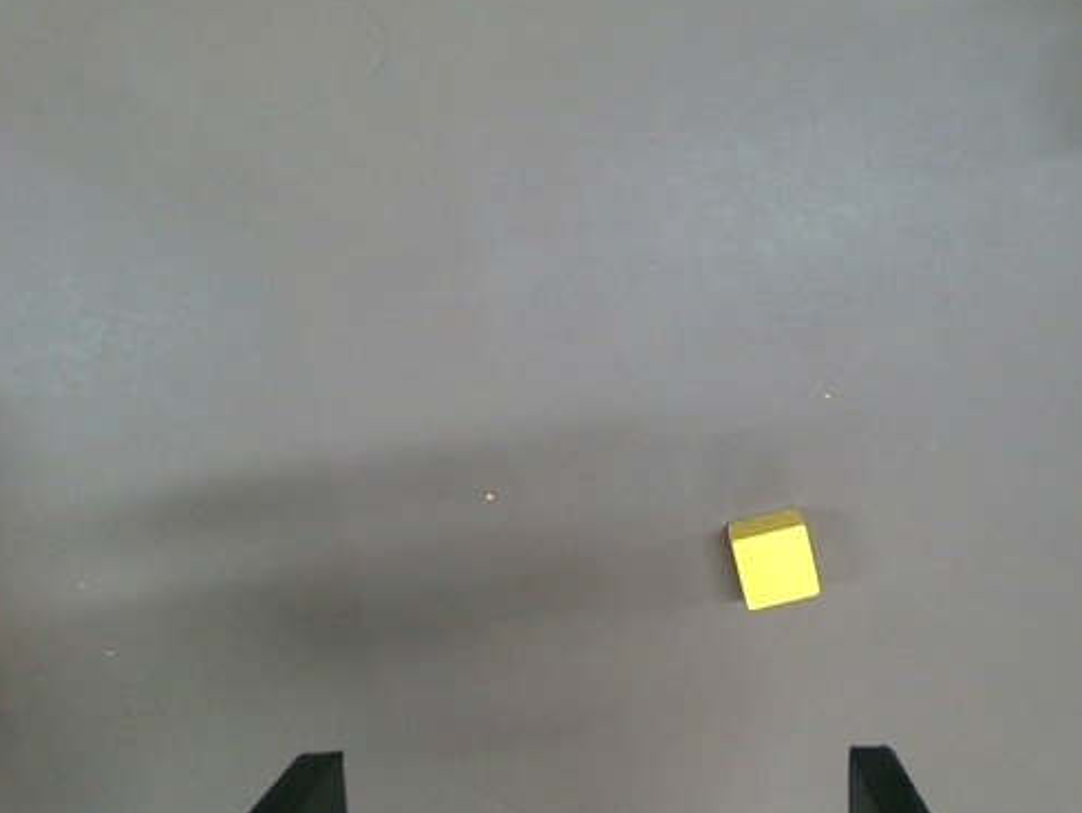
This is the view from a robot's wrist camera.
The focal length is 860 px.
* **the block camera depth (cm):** 55.7
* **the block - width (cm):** 5.2
